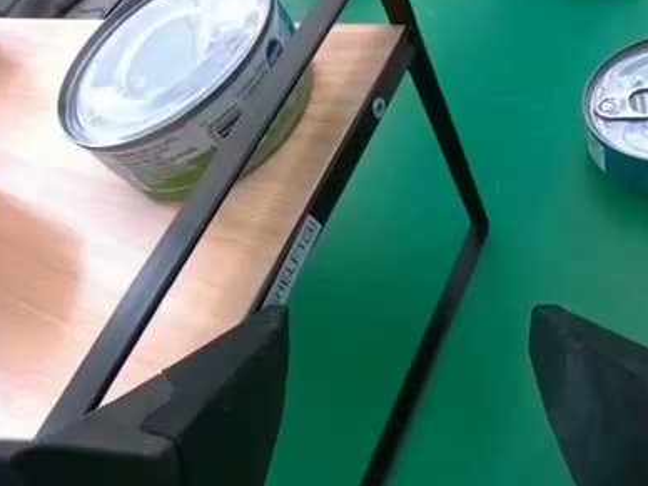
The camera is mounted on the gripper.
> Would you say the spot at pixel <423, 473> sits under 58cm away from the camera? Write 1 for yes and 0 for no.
1
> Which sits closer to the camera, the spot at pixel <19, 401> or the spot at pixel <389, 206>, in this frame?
The spot at pixel <19, 401>.
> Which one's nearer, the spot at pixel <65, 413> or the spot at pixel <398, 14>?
The spot at pixel <65, 413>.
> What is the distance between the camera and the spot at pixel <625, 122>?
26.0cm.
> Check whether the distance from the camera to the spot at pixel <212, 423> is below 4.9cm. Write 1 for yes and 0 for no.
0
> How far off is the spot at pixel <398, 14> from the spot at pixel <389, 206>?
16.1cm.
